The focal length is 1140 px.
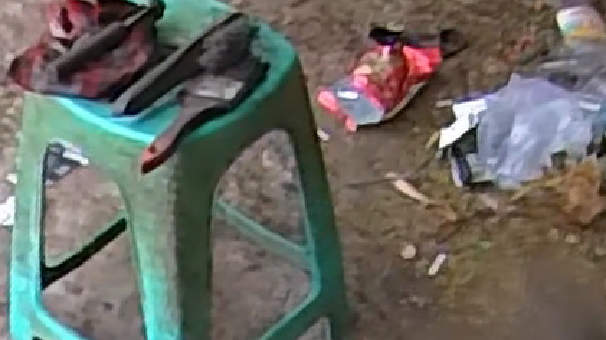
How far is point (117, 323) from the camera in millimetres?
1512

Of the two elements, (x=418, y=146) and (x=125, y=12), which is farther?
(x=418, y=146)

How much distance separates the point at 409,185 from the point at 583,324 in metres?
0.342

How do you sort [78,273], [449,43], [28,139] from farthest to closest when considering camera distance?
[449,43]
[78,273]
[28,139]

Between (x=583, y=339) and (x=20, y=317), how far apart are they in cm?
73.1

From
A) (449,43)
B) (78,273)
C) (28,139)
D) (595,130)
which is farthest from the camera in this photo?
(449,43)

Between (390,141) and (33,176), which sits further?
(390,141)

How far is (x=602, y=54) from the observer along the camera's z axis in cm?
185.3

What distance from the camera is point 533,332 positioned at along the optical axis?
1.510 meters

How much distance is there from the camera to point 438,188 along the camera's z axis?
1.702 m

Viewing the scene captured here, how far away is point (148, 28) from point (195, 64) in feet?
0.250

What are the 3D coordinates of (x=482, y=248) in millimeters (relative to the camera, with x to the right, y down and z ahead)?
(255, 111, 1614)

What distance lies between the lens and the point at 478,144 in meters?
1.684

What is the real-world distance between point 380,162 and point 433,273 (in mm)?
242

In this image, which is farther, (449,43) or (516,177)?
(449,43)

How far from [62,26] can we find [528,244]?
0.749 meters

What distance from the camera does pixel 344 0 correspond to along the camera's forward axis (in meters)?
2.111

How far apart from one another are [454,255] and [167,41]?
605 mm

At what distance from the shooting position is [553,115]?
1.697 metres

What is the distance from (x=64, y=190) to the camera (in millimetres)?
1687

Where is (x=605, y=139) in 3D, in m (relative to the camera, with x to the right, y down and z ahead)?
(0.440, -0.045, 1.670)

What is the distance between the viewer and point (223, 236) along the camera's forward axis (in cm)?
161.2

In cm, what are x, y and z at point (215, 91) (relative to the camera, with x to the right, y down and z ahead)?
(-8.8, -7.8, 113.5)
